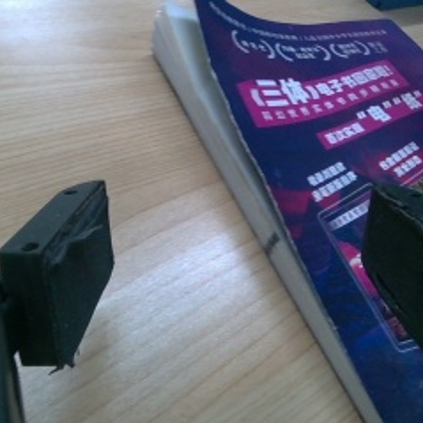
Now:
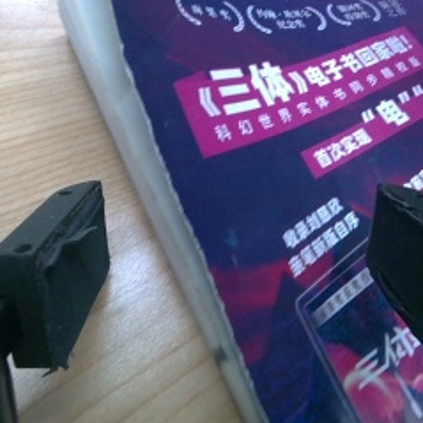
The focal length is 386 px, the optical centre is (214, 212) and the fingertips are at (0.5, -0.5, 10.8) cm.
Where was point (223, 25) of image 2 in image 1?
[262, 54]
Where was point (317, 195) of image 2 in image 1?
[328, 159]
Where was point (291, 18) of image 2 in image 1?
[305, 52]
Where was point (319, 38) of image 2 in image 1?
[325, 65]
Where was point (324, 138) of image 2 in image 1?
[332, 126]
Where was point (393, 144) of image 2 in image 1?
[380, 133]
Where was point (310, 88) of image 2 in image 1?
[321, 96]
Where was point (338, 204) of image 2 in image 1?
[342, 166]
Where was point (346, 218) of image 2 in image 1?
[348, 174]
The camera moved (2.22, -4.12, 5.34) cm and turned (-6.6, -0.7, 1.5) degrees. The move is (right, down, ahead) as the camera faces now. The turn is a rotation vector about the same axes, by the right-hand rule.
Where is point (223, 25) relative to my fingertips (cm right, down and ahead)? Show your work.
In image 1: (262, 54)
Lens distortion: small
Corrected for the turn = (262, 54) rotated by (6.6, 0.7, -1.5) degrees = (265, -2)
Shift in x = 265 - 223 = 42 px
Pixels from centre = 265 - 214 = 51 px
Depth = (focal length * move right - pixels from centre * move ahead) / shift = (386 * 2.22 - 51 * 5.34) / 42 = (856.92 - 272.34) / 42 = 584.58 / 42 = 13.9 cm
Right of the camera = (x - centre x) * depth / focal length = (223 - 214) * 13.9 / 386 = 0.3 cm
Down from the camera = (y - centre y) * depth / focal length = (25 - 212) * 13.9 / 386 = -6.7 cm
Offset = (right, down, depth) - fingertips = (0.3, -6.7, 13.9) - (0.5, -0.5, 10.8) = (-0.2, -6.2, 3.1) cm
Between the fingers? no
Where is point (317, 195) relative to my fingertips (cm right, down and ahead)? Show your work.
In image 1: (328, 159)
Lens distortion: small
Corrected for the turn = (328, 159) rotated by (6.6, 0.7, -1.5) degrees = (334, 109)
Shift in y = 109 - 195 = -86 px
Pixels from centre = 109 - 212 = -103 px
Depth = (focal length * move down - pixels from centre * move ahead) / shift = (386 * (-4.12) - (-103) * 5.34) / (-86) = (-1590.32 - (-550.02)) / (-86) = -1040.3 / (-86) = 12.1 cm
Right of the camera = (x - centre x) * depth / focal length = (317 - 214) * 12.1 / 386 = 3.2 cm
Down from the camera = (y - centre y) * depth / focal length = (195 - 212) * 12.1 / 386 = -0.5 cm
Offset = (right, down, depth) - fingertips = (3.2, -0.5, 12.1) - (0.5, -0.5, 10.8) = (2.7, 0.0, 1.3) cm
Between the fingers? maybe
